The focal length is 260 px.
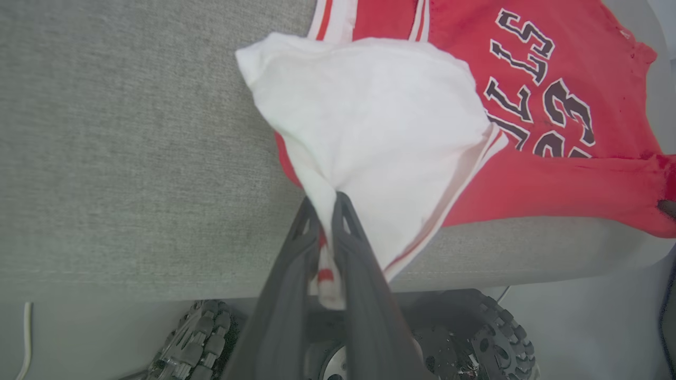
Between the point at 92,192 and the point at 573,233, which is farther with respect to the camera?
the point at 573,233

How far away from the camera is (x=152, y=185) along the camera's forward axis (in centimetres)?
12.0

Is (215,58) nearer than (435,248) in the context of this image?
Yes

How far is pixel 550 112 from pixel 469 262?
14.6 centimetres

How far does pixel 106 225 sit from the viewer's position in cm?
11.6

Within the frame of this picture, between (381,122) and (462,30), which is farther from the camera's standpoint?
(462,30)

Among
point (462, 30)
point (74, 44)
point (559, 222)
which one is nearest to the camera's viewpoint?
point (74, 44)

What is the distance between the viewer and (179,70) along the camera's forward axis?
0.393 ft

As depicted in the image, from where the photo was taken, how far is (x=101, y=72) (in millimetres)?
109

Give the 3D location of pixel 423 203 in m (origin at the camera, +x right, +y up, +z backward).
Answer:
(0.047, -0.013, -0.140)

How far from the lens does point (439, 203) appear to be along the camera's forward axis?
0.143 metres

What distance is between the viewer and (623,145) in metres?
0.250

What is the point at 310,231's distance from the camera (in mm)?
84

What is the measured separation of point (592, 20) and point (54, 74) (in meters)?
0.433

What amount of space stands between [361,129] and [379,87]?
0.93 inches

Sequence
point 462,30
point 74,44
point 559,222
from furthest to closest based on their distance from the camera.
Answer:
point 559,222, point 462,30, point 74,44

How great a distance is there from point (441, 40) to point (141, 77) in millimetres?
171

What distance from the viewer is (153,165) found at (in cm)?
12.0

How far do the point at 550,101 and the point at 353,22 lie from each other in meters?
0.190

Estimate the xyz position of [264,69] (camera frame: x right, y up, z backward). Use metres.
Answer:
(-0.031, 0.048, -0.116)

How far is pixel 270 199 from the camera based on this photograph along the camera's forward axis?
14.2 cm

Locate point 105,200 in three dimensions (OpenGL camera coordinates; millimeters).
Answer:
(-104, -10, -114)
